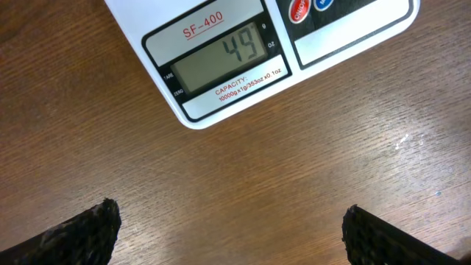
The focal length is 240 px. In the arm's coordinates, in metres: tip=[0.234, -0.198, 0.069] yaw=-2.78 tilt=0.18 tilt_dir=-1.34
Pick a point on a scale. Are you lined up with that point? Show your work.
Scale: pixel (226, 51)
Where the gripper would land: (233, 149)
Error right in the image ≈ -0.004 m
Error up in the image ≈ 0.066 m
Image right, in the arm's axes = (cos(yaw), sin(yaw)) = (cos(-2.78), sin(-2.78)) = (-0.935, -0.354)
Image up, in the arm's axes = (-sin(yaw), cos(yaw)) = (0.354, -0.935)
Move = error right × image right + error up × image up = -0.004 × (-0.935, -0.354) + 0.066 × (0.354, -0.935) = (0.027, -0.060) m
Goal = tip + move = (0.234, -0.198) + (0.027, -0.060) = (0.261, -0.258) m
Length of the move = √(0.027² + (-0.060)²) = 0.066 m
Lined up (within 0.02 m)? 0.066 ≥ 0.02, so no
